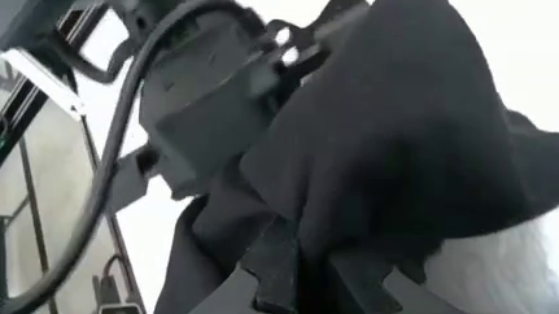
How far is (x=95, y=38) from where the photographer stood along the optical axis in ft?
1.976

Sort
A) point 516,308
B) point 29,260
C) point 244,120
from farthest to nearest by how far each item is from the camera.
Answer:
point 29,260, point 516,308, point 244,120

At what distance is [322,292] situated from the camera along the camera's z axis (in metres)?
0.084

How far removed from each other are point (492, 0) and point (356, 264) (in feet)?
0.904

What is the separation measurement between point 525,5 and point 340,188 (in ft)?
0.827

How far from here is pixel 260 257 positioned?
0.255 feet

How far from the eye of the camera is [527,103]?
0.260 metres

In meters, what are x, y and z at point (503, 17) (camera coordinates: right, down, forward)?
(0.146, -0.091, 0.280)

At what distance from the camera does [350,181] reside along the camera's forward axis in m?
0.095

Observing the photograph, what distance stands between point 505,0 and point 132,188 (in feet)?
0.863

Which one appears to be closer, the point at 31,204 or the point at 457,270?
the point at 457,270

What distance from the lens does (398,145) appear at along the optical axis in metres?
0.098

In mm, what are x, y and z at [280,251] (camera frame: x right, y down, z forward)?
(0, 18, 81)

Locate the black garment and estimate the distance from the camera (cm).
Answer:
(362, 187), 9.6 cm

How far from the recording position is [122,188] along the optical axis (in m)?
0.220

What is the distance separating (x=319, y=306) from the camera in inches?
3.36

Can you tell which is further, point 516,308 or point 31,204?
point 31,204

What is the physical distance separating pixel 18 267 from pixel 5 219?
0.420 metres
